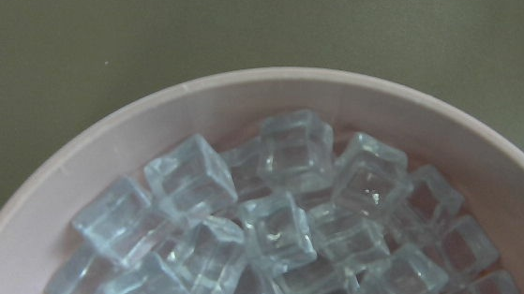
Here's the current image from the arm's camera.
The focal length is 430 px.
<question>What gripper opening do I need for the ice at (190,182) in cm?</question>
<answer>2.7</answer>
